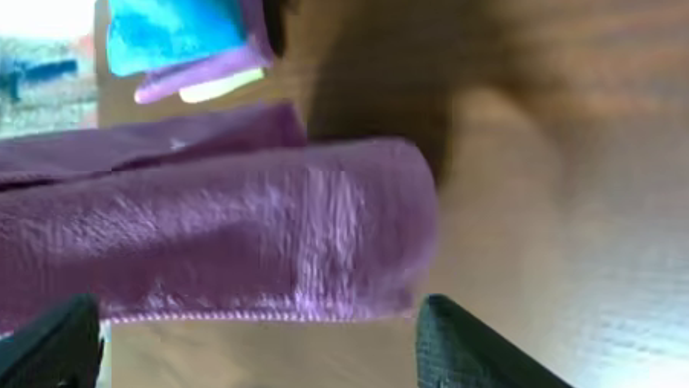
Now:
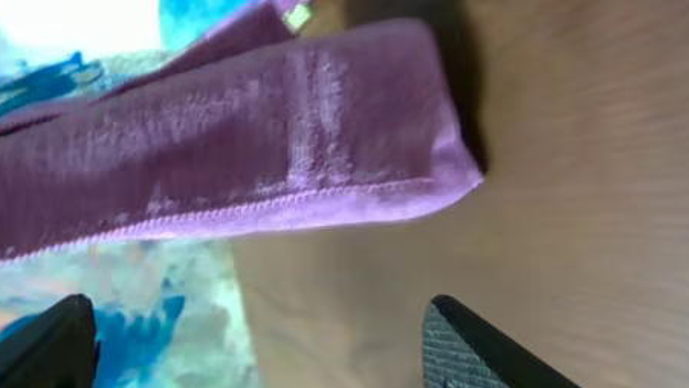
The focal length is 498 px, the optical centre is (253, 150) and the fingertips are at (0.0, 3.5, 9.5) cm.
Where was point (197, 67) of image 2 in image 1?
[212, 158]
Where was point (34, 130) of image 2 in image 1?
[29, 194]
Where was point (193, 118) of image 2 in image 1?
[207, 216]
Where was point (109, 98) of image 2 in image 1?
[117, 172]
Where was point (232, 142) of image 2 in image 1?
[242, 248]
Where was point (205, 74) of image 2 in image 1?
[222, 169]
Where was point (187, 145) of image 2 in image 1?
[196, 242]
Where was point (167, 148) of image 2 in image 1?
[175, 242]
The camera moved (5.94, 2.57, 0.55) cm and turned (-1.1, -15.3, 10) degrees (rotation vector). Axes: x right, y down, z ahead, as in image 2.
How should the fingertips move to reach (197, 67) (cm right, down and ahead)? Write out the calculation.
In image 1: (212, 158)
Lens distortion: small
Corrected for the turn = (212, 158) rotated by (1.1, 15.3, -10) degrees = (347, 144)
Parallax in x = 347 - 197 = 150 px
Pixels from centre = 347 - 253 = 94 px
Depth = (focal length * move right - pixels from centre * move ahead) / parallax = (498 * 5.94 - 94 * 0.55) / 150 = (2958.12 - 51.7) / 150 = 2906.42 / 150 = 19.4 cm
Right of the camera = (x - centre x) * depth / focal length = (197 - 253) * 19.4 / 498 = -2.2 cm
Down from the camera = (y - centre y) * depth / focal length = (67 - 150) * 19.4 / 498 = -3.2 cm
Offset = (right, down, depth) - fingertips = (-2.2, -3.2, 19.4) - (0.0, 3.5, 9.5) = (-2.2, -6.7, 9.9) cm
Is that point where the fingertips would close? no
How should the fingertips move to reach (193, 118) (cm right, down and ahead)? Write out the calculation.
In image 1: (207, 216)
Lens distortion: small
Corrected for the turn = (207, 216) rotated by (1.1, 15.3, -10) degrees = (352, 202)
Parallax in x = 352 - 193 = 159 px
Pixels from centre = 352 - 253 = 99 px
Depth = (focal length * move right - pixels from centre * move ahead) / parallax = (498 * 5.94 - 99 * 0.55) / 159 = (2958.12 - 54.45) / 159 = 2903.67 / 159 = 18.3 cm
Right of the camera = (x - centre x) * depth / focal length = (193 - 253) * 18.3 / 498 = -2.2 cm
Down from the camera = (y - centre y) * depth / focal length = (118 - 150) * 18.3 / 498 = -1.2 cm
Offset = (right, down, depth) - fingertips = (-2.2, -1.2, 18.3) - (0.0, 3.5, 9.5) = (-2.2, -4.7, 8.8) cm
Is that point where the fingertips would close? no
